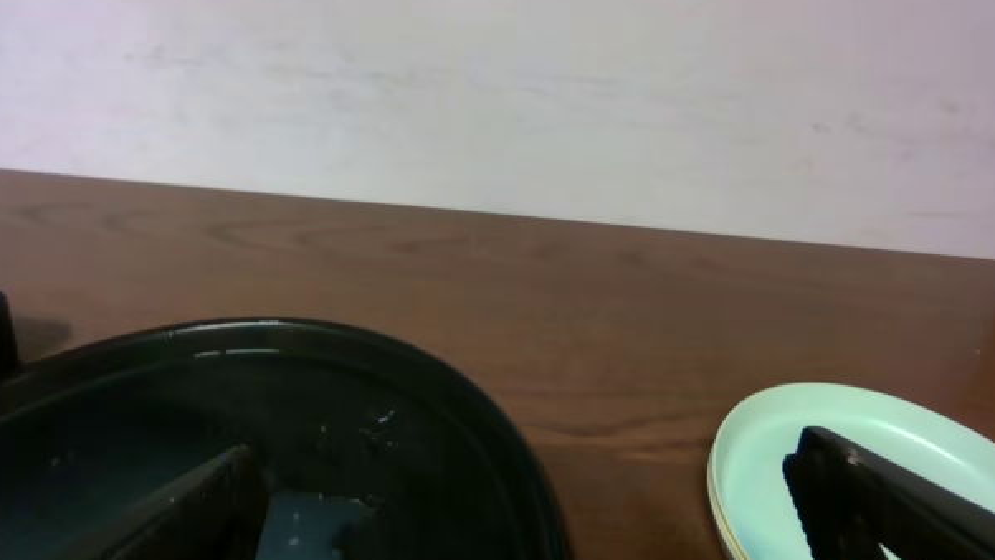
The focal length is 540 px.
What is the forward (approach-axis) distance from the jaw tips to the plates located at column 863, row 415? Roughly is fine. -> 0.19 m
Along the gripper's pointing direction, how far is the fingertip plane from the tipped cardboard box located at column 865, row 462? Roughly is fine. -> I can't spot any tipped cardboard box.
